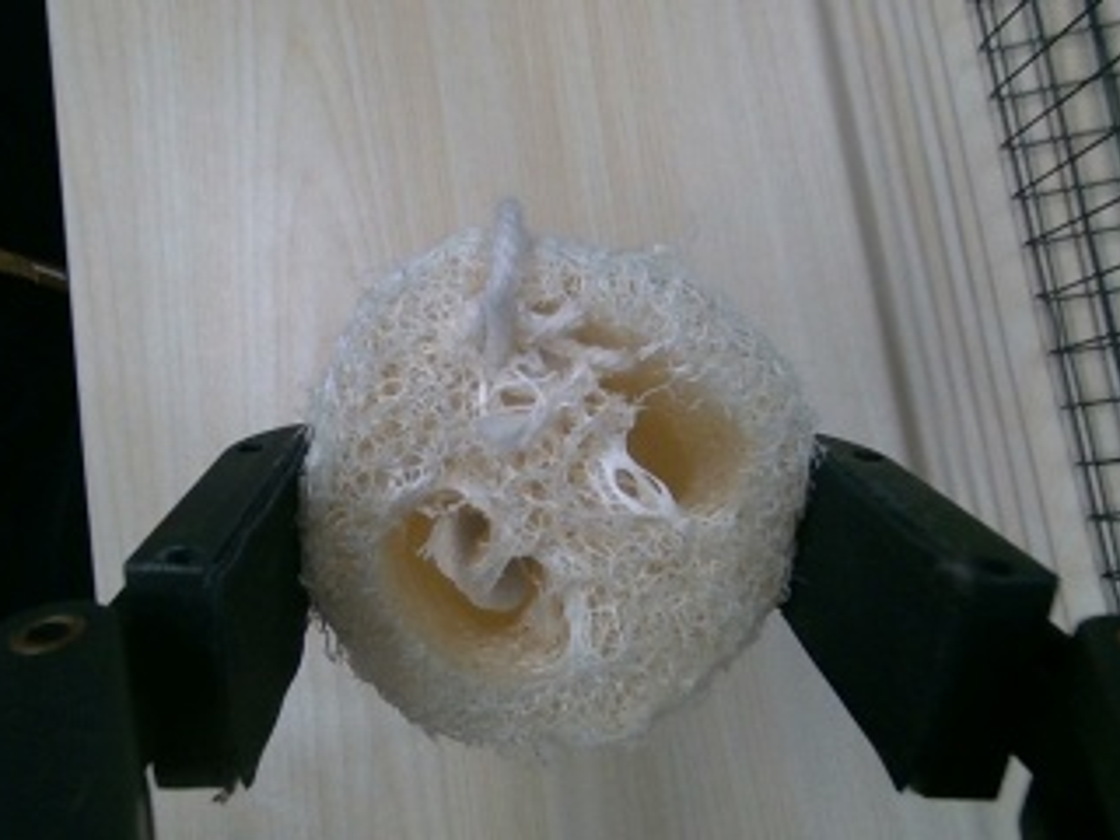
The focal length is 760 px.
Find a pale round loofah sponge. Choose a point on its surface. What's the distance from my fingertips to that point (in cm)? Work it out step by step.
Where the fingertips would meet: at (531, 464), depth ≈ 11.2 cm
Pale round loofah sponge: at (561, 453), depth ≈ 8.2 cm
Forward = object depth - fingertip depth = 8.2 - 11.2 = -3.0 cm
Right of the fingertips ≈ 0.1 cm
Down from the fingertips ≈ -0.3 cm
Total distance = √(forward² + right² + down²) = √((-3.0)² + 0.1² + (-0.3)²) = 3.0 cm
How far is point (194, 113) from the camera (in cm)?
20.9
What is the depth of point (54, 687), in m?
0.058
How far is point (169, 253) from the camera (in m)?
0.205
